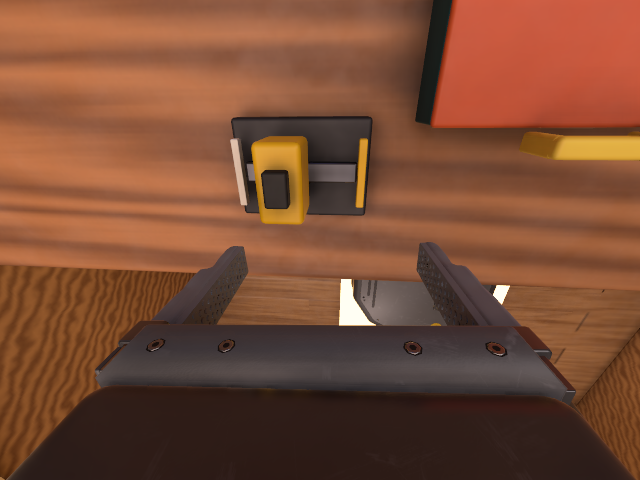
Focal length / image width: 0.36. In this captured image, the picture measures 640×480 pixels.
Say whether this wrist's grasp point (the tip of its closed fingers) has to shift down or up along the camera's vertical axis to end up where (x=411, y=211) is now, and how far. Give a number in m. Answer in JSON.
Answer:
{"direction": "up", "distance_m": 0.039}

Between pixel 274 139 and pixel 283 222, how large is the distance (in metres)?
0.056

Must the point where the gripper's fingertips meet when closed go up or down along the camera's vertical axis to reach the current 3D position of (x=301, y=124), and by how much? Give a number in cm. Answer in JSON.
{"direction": "up", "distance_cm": 10.0}

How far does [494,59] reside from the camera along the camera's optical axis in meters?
0.143

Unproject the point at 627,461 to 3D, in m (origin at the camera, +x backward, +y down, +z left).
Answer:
(-1.297, 1.142, -1.585)

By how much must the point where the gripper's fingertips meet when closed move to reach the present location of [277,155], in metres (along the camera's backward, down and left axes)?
(0.007, -0.064, 0.033)

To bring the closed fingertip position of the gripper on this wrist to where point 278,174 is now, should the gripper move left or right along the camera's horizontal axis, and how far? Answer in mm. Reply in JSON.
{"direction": "left", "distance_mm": 31}

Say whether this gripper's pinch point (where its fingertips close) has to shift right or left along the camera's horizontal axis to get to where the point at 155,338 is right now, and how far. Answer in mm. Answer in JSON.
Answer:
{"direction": "left", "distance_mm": 55}

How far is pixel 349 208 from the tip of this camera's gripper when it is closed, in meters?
0.072

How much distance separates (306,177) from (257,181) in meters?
0.037

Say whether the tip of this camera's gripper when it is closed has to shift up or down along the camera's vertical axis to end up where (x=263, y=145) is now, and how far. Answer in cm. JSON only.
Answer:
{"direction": "up", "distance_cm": 7.0}

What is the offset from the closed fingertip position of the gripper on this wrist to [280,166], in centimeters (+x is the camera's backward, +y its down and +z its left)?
(0.4, -5.8, 3.1)

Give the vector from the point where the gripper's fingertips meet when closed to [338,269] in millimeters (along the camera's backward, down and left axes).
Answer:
(-113, 21, -14)

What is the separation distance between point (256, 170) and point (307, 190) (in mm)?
44

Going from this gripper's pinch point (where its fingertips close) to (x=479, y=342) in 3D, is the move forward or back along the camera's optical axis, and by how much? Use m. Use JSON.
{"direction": "back", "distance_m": 0.097}

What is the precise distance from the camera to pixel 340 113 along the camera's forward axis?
0.671 ft

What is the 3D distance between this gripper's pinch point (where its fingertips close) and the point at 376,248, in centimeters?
11.0

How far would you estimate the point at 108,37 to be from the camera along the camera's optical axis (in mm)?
193

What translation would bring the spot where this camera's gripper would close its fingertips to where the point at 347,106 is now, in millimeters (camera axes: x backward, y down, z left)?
(-38, -119, -16)

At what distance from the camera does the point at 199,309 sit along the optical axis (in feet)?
0.364
